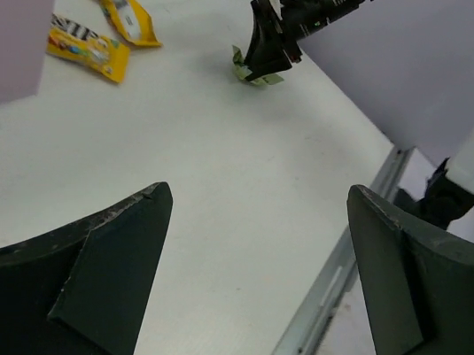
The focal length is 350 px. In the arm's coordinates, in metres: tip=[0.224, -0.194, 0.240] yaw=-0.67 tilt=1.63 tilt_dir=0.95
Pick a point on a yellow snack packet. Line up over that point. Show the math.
Yellow snack packet: at (121, 9)
Going straight down, the gripper lands at: (106, 327)
Gap right in the picture: about -0.117 m, after correcting for the viewing angle (in raw pixels, the point is right of the landing spot)
Gap up in the picture: about 0.388 m
Picture right, in the arm's axes = (cos(yaw), sin(yaw)) = (cos(-0.67), sin(-0.67)) = (0.784, -0.621)
Picture up, in the arm's axes = (-sin(yaw), cos(yaw)) = (0.621, 0.784)
Move = gap right * picture right + gap up * picture up = -0.117 * (0.784, -0.621) + 0.388 * (0.621, 0.784) = (0.149, 0.377) m
Target = tip + move = (0.224, -0.194) + (0.149, 0.377) = (0.373, 0.183) m
Distance to move = sqrt(0.149^2 + 0.377^2) = 0.405 m
Lined up already (within 0.02 m)? 0.405 >= 0.02, so no
